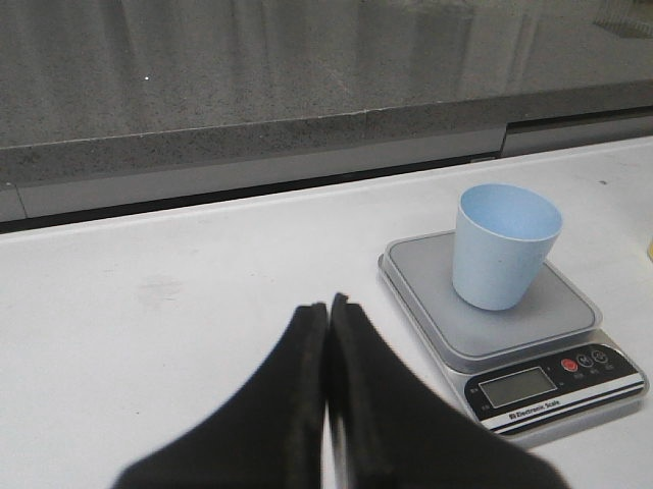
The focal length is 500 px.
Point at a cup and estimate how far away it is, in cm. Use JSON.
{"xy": [508, 226], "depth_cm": 42.1}
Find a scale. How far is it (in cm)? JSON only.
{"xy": [532, 369], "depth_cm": 38.3}
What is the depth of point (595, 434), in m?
0.36
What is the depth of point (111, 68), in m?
0.66
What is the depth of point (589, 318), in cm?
40.8
